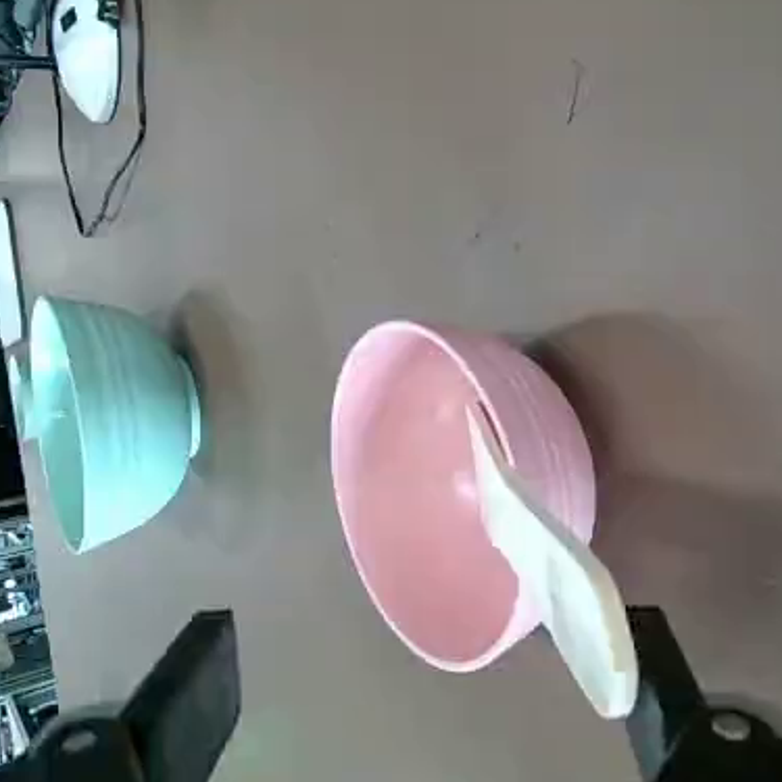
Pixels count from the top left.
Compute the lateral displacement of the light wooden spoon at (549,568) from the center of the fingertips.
0.023 metres to the right to line up with the light wooden spoon at (549,568).
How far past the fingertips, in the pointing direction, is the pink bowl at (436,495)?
That'd be 0.169 metres.
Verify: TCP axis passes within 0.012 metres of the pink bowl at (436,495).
no
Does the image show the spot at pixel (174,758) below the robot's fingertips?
Yes.
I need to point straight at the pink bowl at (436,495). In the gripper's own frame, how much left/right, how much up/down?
To line the gripper up with the pink bowl at (436,495) in its own frame, it should move 0.009 metres to the left and 0.027 metres down.
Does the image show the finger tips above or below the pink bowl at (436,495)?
The finger tips appear below the pink bowl at (436,495) in the image.
